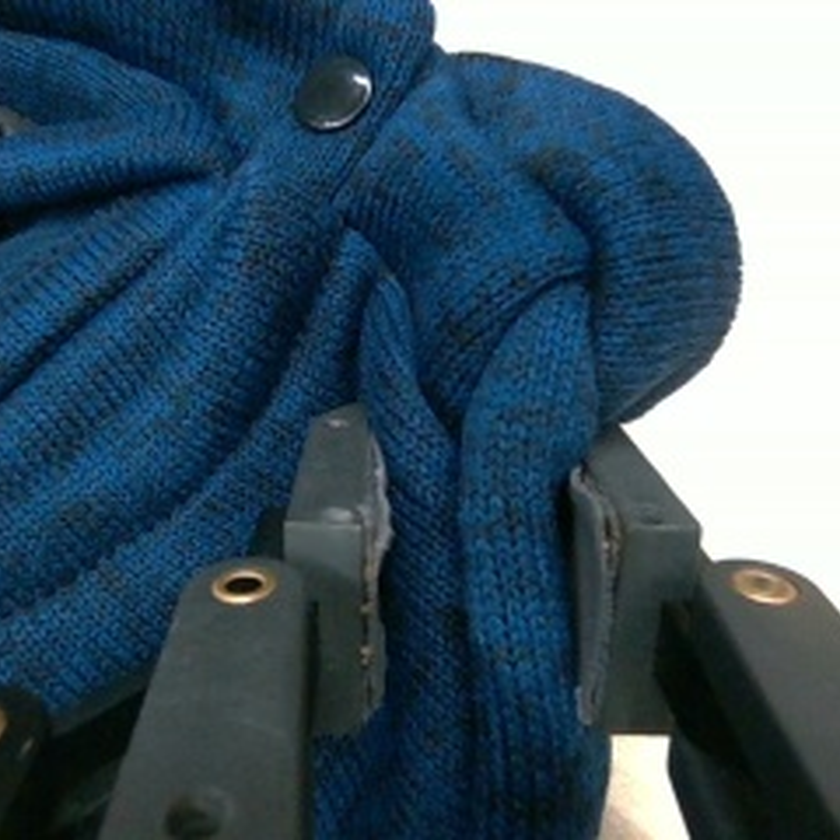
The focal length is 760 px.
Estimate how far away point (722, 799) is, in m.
0.064
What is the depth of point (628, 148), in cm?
8.6
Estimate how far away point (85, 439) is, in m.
0.091
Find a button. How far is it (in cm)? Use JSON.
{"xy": [334, 92], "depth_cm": 9.5}
